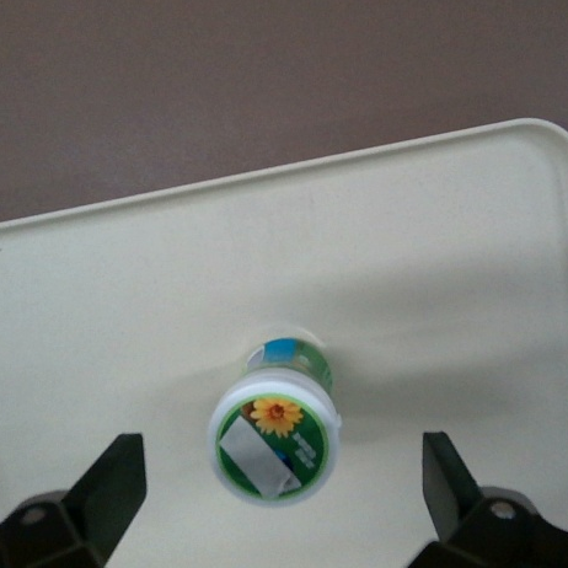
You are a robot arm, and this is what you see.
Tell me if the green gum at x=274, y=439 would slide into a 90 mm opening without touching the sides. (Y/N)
Y.
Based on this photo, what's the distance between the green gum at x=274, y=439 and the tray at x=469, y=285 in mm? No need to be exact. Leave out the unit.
141
